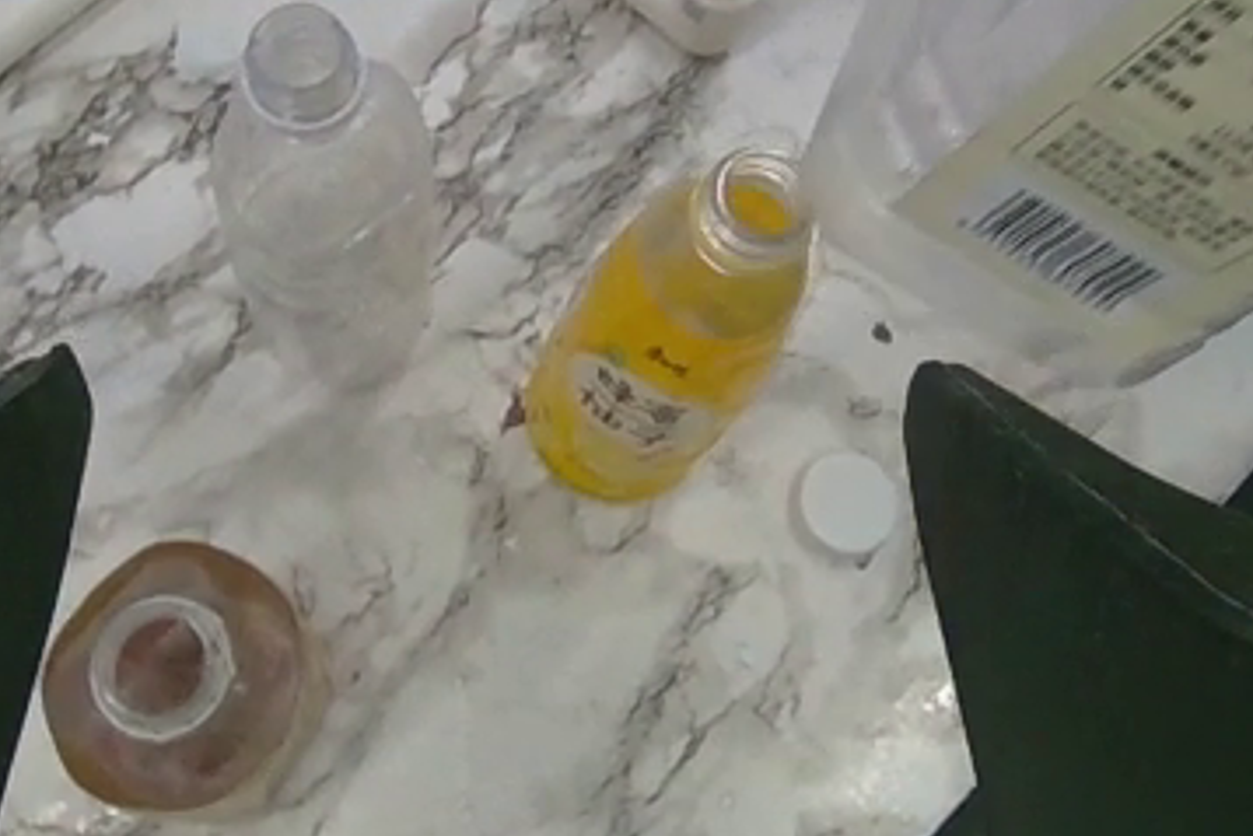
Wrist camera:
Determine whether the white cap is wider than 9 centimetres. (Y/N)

N

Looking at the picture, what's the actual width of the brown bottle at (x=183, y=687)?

Approximately 6.5 centimetres

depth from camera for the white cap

Approximately 51.6 centimetres

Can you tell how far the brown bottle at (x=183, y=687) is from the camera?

Approximately 31.0 centimetres

